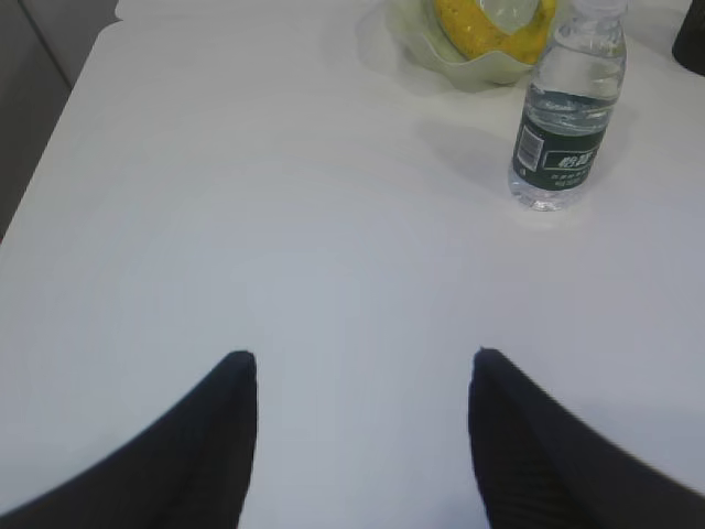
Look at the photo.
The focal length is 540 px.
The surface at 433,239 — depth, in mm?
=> Depth: 424 millimetres.
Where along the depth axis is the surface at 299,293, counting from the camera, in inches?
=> The depth is 15.8 inches.
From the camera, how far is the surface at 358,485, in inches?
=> I'd estimate 12.5 inches.
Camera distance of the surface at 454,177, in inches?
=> 18.3 inches or so.
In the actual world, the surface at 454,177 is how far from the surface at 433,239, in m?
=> ~0.071 metres
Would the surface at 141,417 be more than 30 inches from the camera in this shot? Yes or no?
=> no
